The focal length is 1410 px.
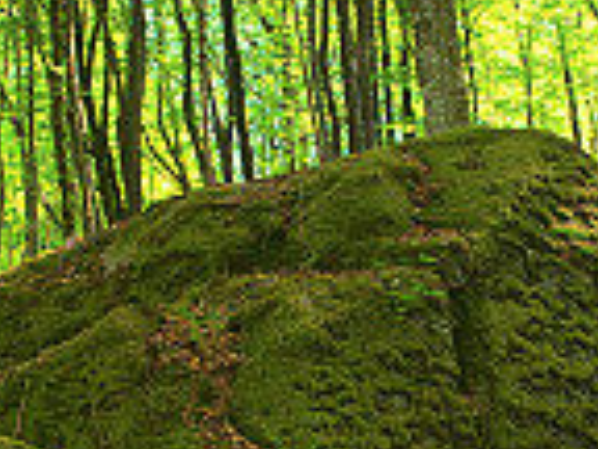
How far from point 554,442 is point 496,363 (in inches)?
23.4

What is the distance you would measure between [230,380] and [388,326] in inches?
42.8

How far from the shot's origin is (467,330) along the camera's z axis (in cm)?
960

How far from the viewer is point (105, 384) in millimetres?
9075

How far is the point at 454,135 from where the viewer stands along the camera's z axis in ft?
36.5

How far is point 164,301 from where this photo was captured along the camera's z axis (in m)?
10.3

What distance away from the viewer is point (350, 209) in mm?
10215

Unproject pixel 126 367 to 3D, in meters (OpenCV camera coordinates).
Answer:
(-1.14, 0.93, 9.13)

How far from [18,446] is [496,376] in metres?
3.11

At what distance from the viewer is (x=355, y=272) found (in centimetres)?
978

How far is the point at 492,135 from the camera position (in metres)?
11.2

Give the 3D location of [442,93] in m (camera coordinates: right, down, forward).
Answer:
(1.20, -1.18, 13.80)

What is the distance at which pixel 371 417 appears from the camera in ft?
28.6

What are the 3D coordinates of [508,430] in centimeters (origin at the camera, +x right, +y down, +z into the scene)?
(122, 128, 917)

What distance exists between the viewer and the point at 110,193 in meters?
16.3
